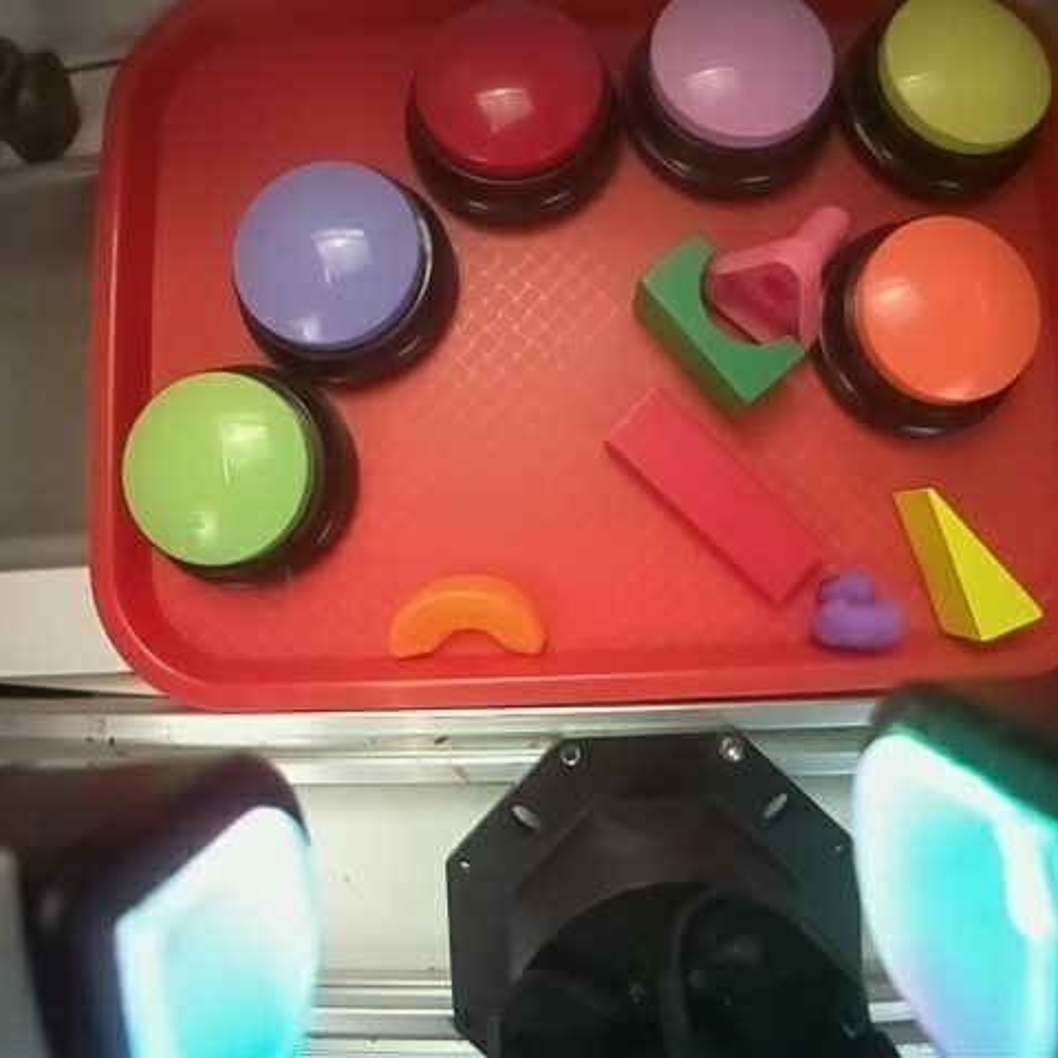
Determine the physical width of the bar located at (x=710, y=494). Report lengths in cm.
The width across the bar located at (x=710, y=494) works out to 3.1 centimeters.
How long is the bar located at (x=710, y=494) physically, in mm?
Measured end to end, the bar located at (x=710, y=494) is approximately 94 millimeters.
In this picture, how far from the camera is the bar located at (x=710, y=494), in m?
The range from the camera to the bar located at (x=710, y=494) is 0.281 meters.
